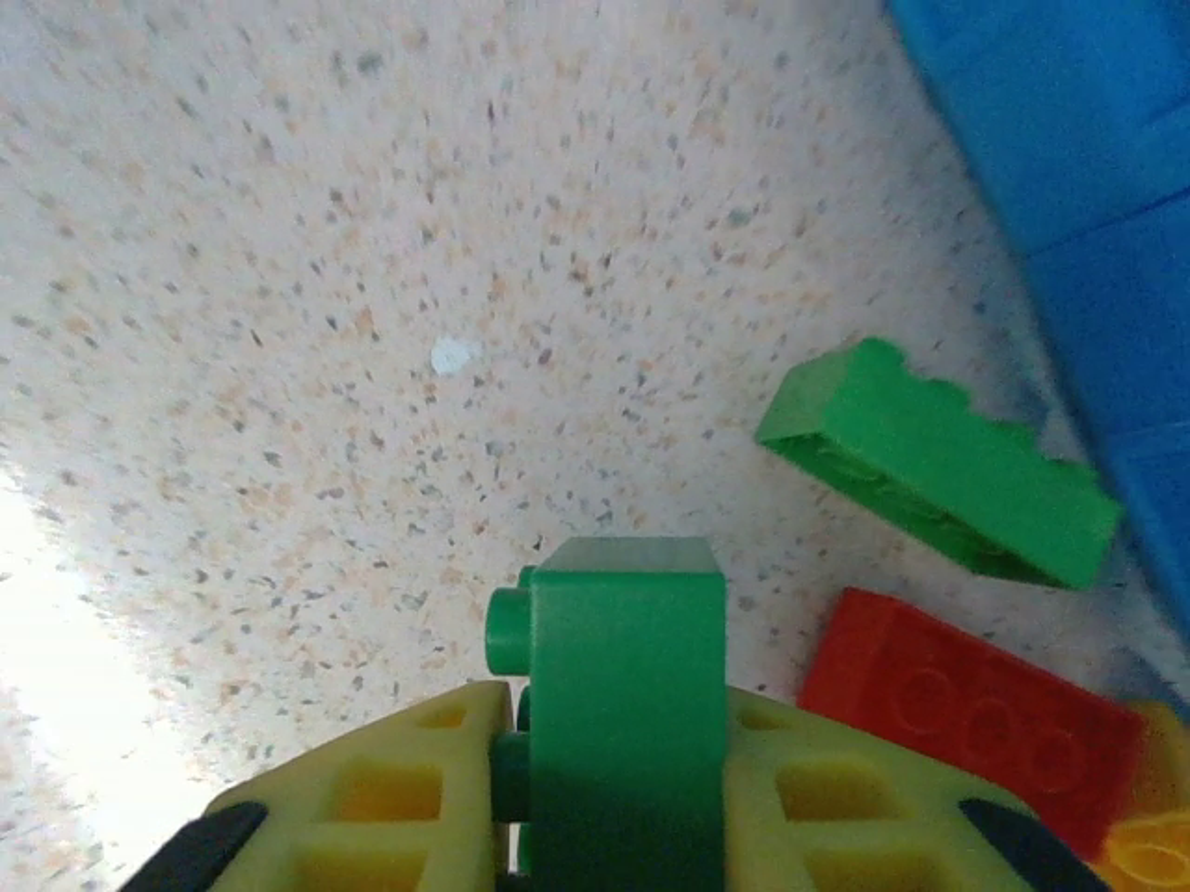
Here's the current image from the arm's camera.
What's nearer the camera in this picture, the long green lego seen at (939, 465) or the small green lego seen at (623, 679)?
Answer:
That would be the small green lego.
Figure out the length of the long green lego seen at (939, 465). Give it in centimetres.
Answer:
around 7.0 cm
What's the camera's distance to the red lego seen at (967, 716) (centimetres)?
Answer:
Looks like 14.3 cm.
